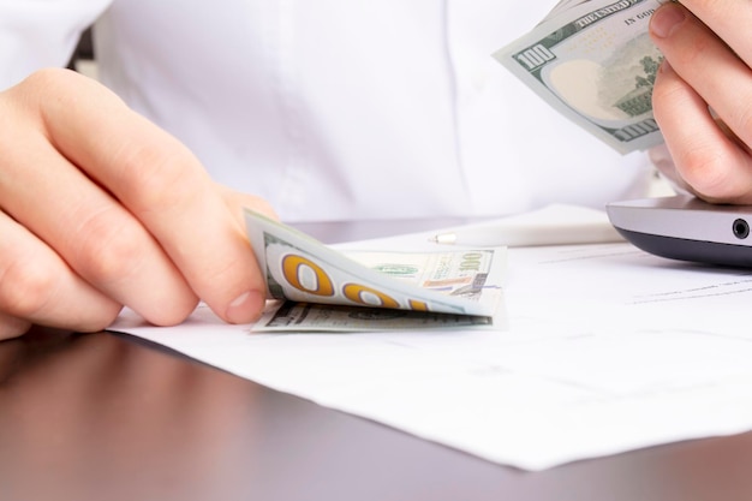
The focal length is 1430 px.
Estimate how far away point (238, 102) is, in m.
0.842
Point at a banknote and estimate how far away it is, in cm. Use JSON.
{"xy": [372, 284], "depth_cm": 39.7}
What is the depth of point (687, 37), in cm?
51.0
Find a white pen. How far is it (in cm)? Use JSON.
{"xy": [536, 228], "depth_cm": 60.8}
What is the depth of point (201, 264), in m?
0.420
